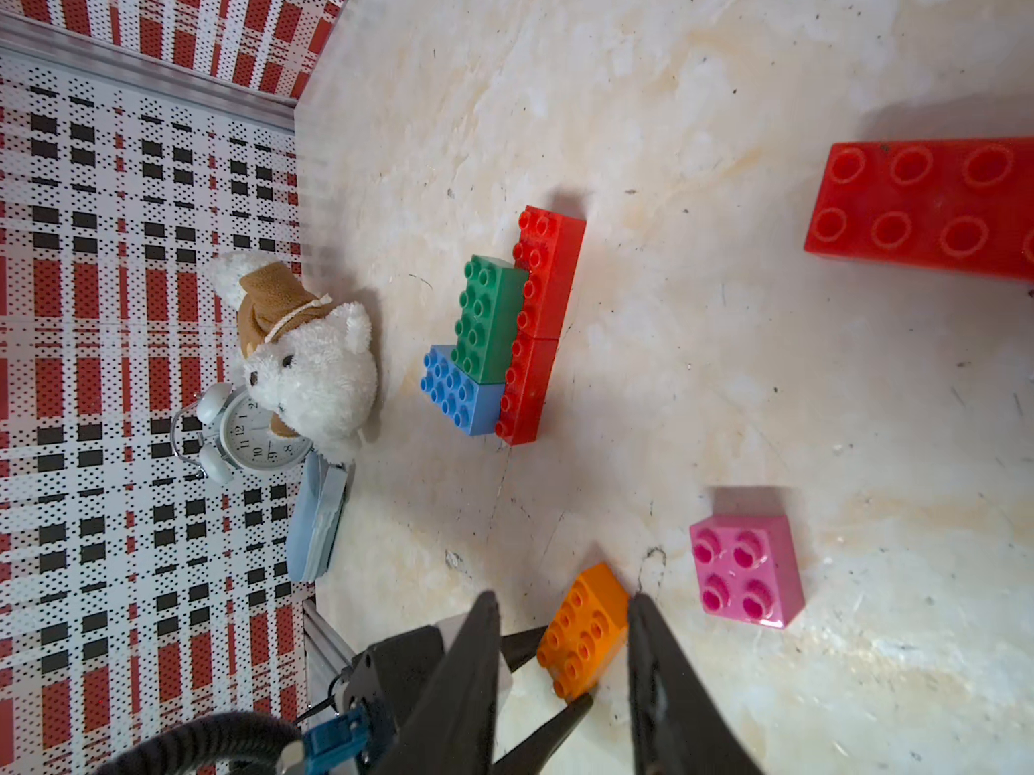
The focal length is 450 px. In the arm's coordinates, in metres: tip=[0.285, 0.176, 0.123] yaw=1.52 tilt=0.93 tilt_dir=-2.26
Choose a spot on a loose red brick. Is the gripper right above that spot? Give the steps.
Loose red brick: pixel (968, 207)
Where the gripper would land: (759, 525)
Gap right in the picture ≈ 0.057 m
Gap up in the picture ≈ 0.092 m
Picture right, in the arm's axes = (cos(yaw), sin(yaw)) = (cos(1.52), sin(1.52)) = (0.051, 0.999)
Picture up, in the arm's axes = (-sin(yaw), cos(yaw)) = (-0.999, 0.051)
Move = gap right * picture right + gap up * picture up = 0.057 * (0.051, 0.999) + 0.092 * (-0.999, 0.051) = (-0.089, 0.062) m
New position = tip + move = (0.285, 0.176) + (-0.089, 0.062) = (0.196, 0.238) m
Distance to move = sqrt((-0.089)^2 + 0.062^2) = 0.108 m
Lined up (within 0.02 m)? 0.108 >= 0.02, so no
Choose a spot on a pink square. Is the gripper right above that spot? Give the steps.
Pink square: pixel (744, 569)
Where the gripper would land: (759, 525)
Gap right in the picture ≈ -0.004 m
Gap up in the picture ≈ -0.015 m
Picture right, in the arm's axes = (cos(yaw), sin(yaw)) = (cos(1.52), sin(1.52)) = (0.051, 0.999)
Picture up, in the arm's axes = (-sin(yaw), cos(yaw)) = (-0.999, 0.051)
Move = gap right * picture right + gap up * picture up = -0.004 * (0.051, 0.999) + (-0.015) * (-0.999, 0.051) = (0.015, -0.005) m
New position = tip + move = (0.285, 0.176) + (0.015, -0.005) = (0.300, 0.171) m
Distance to move = sqrt(0.015^2 + (-0.005)^2) = 0.016 m
Lined up (within 0.02 m)? 0.016 < 0.02, so yes
